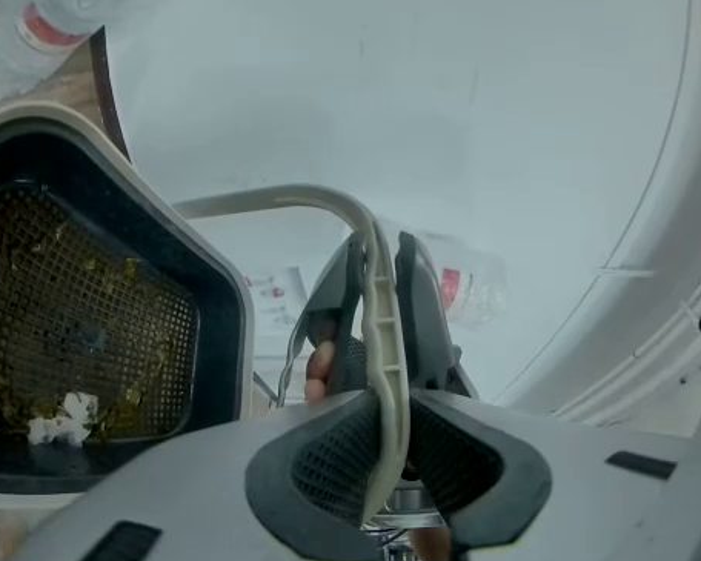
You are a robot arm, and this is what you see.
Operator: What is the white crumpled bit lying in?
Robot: It is lying in the dark mesh-bottomed basket, among wet brownish scraps.
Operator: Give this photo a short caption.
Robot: Gripper holding a dirty strainer basket by its handle
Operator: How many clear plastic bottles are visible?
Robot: There are two clear plastic bottles with red on their labels.
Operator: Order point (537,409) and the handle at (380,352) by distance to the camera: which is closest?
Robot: The handle at (380,352) is nearer the lens.
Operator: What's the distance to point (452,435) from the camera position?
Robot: Roughly 6.9 centimeters from the viewpoint.
